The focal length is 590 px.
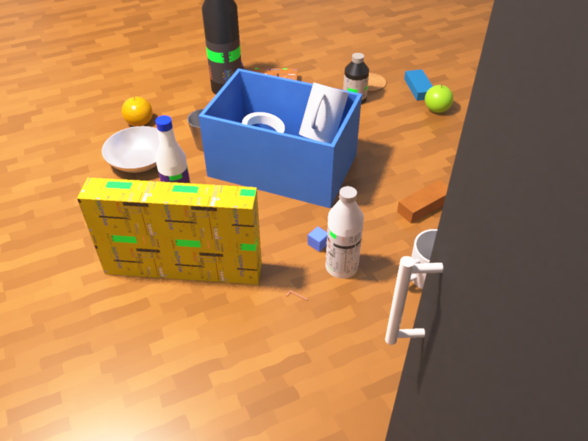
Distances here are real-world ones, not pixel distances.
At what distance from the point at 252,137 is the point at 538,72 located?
95.6 cm

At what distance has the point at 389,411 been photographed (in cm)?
95.6

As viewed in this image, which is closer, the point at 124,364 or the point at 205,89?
the point at 124,364

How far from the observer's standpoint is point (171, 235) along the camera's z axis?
1059mm

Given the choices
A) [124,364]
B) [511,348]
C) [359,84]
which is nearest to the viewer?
[511,348]

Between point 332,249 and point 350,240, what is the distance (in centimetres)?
4.6

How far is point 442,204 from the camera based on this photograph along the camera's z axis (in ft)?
4.221

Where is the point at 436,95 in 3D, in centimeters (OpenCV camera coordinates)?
(36.0, -31.6, 149.0)

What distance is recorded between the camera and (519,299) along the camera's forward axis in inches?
13.15

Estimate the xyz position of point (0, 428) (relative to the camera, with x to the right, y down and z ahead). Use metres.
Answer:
(-0.468, 0.331, 0.938)

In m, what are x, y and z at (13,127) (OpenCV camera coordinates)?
(-0.713, -0.237, 1.496)

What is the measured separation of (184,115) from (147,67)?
0.272 meters

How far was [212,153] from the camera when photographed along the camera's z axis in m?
1.303

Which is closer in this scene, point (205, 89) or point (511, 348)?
point (511, 348)

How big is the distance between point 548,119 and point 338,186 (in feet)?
3.342

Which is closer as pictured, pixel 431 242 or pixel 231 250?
pixel 231 250

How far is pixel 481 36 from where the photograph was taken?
181.7 centimetres

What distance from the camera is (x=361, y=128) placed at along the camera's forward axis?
1.488 m

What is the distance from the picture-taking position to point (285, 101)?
4.513 ft

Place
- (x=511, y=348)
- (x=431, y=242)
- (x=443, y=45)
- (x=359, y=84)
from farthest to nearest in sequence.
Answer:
(x=443, y=45) > (x=359, y=84) > (x=431, y=242) > (x=511, y=348)

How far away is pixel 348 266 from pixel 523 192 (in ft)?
2.654

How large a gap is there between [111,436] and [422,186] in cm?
82.4

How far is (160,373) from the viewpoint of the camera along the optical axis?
1005mm
